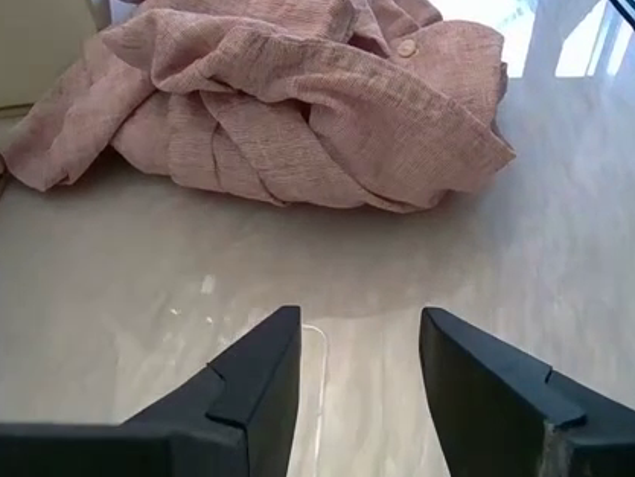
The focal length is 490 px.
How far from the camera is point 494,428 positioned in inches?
2.81

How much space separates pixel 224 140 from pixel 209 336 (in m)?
0.101

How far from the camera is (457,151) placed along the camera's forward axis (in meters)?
0.224

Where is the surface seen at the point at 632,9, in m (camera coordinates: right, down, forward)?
(0.267, -0.194, 0.426)

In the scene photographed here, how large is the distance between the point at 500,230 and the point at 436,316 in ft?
0.574

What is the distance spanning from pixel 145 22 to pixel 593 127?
273 mm

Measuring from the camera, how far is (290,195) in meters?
0.252

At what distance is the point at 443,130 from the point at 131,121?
0.175m

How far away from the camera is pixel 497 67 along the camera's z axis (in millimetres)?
238

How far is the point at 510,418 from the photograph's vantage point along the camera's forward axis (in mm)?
67

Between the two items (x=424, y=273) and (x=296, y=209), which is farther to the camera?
(x=296, y=209)

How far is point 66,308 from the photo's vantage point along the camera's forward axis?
0.239 metres

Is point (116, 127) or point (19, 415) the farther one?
point (116, 127)

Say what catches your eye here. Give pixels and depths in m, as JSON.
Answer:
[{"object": "pink garment", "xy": [283, 80], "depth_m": 0.221}]

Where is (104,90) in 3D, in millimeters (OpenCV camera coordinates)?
(-125, -86, 284)

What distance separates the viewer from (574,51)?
388 millimetres

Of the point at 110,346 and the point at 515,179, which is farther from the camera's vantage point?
the point at 515,179

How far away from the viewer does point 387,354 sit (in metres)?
0.211
